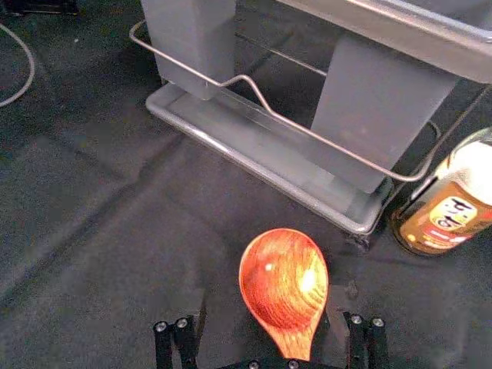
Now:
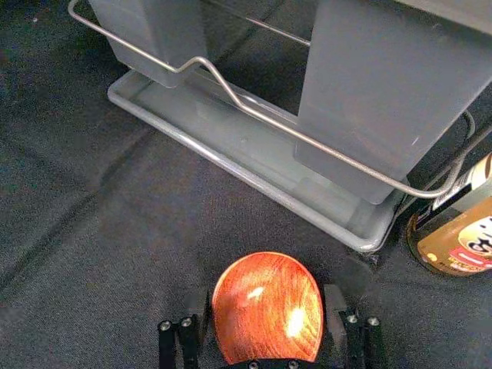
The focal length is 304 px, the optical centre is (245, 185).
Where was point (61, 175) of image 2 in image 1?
[104, 168]
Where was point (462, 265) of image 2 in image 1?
[433, 241]
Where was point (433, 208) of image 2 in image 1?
[411, 198]
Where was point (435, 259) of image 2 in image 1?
[413, 239]
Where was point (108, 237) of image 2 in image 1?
[147, 219]
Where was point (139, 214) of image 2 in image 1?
[172, 201]
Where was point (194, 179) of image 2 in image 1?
[218, 175]
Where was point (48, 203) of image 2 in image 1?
[93, 190]
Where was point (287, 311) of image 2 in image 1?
[298, 279]
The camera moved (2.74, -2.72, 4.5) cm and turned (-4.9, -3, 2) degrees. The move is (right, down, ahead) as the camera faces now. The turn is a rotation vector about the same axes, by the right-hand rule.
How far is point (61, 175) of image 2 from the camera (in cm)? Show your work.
Same point in image 1: (104, 168)
Lens distortion: small
Without the rotation = (104, 168) rotated by (4.9, 3, -2) degrees = (121, 147)
Disparity in x = 121 - 61 = 60 px
Pixels from centre = 121 - 245 = -124 px
Depth = (focal length · move right - pixels from centre · move ahead) / disparity = (304 · 2.74 - (-124) · 4.5) / 60 = (832.96 - (-558)) / 60 = 1390.96 / 60 = 23.2 cm
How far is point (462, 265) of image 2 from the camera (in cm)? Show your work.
Same point in image 1: (433, 241)
Lens distortion: small
Without the rotation = (433, 241) rotated by (4.9, 3, -2) degrees = (455, 209)
Disparity in y = 209 - 265 = -56 px
Pixels from centre = 209 - 185 = 24 px
Depth = (focal length · move down - pixels from centre · move ahead) / disparity = (304 · (-2.72) - 24 · 4.5) / (-56) = (-826.88 - 108) / (-56) = -934.88 / (-56) = 16.7 cm
